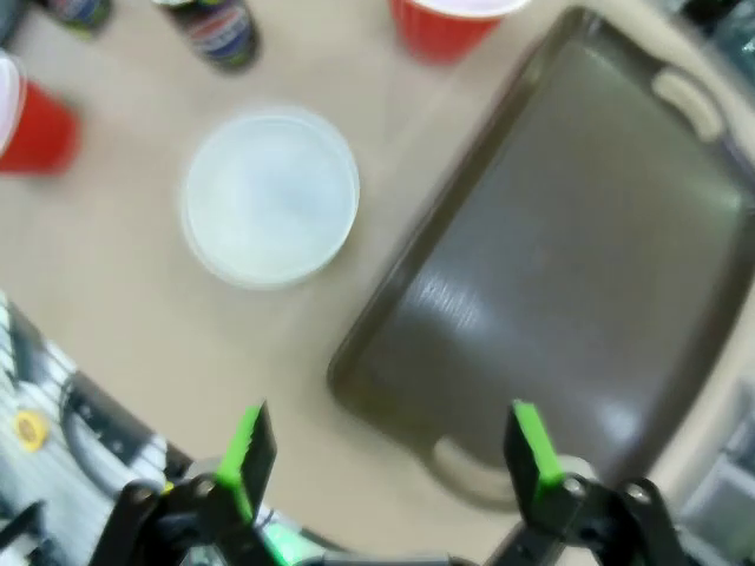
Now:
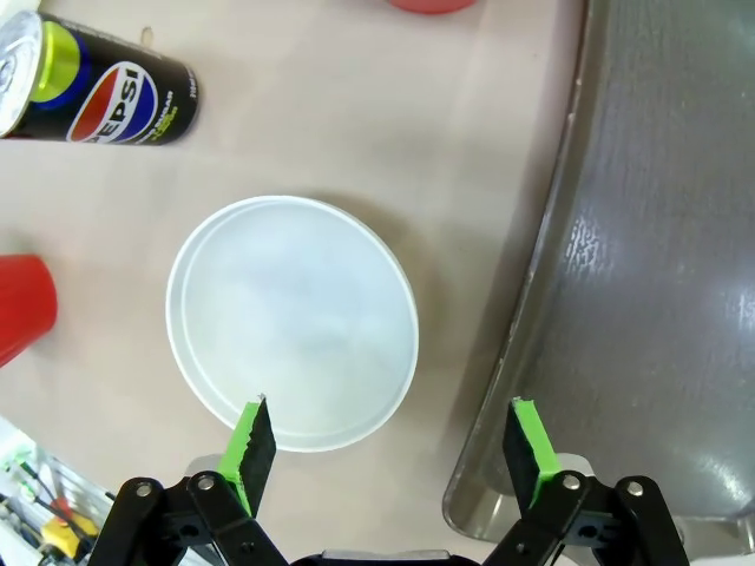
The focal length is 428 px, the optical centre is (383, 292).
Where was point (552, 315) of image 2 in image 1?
[436, 262]
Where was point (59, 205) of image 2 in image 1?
[118, 83]
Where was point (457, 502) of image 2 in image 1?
[334, 380]
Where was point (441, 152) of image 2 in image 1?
[397, 140]
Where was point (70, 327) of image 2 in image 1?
[79, 175]
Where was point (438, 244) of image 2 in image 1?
[375, 193]
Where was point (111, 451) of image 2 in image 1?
[60, 290]
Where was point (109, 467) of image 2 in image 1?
[49, 307]
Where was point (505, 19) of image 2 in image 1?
[465, 77]
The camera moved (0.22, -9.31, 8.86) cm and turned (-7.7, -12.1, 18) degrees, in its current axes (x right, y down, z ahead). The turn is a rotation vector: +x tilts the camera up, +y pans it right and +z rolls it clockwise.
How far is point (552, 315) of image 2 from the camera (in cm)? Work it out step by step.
Match in image 1: (436, 262)
Lens distortion: too large to triangulate
Estimated depth ≈ 19.9 cm
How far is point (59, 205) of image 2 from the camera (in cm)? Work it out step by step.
Match in image 1: (118, 83)
Lens distortion: too large to triangulate
Estimated depth ≈ 23.1 cm
